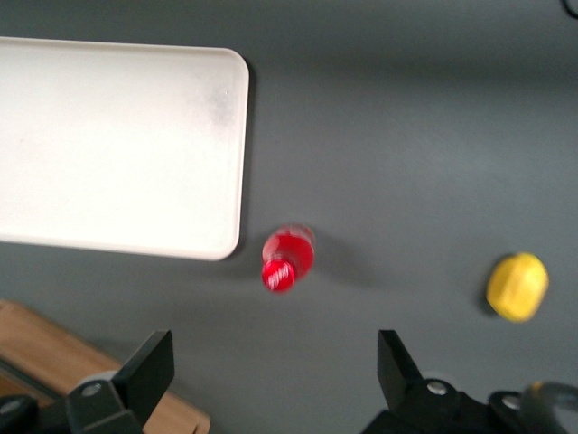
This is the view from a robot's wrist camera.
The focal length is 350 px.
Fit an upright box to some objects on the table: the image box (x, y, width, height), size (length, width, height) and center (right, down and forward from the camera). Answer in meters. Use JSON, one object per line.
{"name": "red bottle", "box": [262, 224, 52, 69], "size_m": [0.045, 0.044, 0.184], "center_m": [0.003, 0.030, 0.367]}
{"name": "yellow object", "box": [487, 252, 61, 70], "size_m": [0.081, 0.052, 0.043], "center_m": [0.279, 0.084, 0.426]}

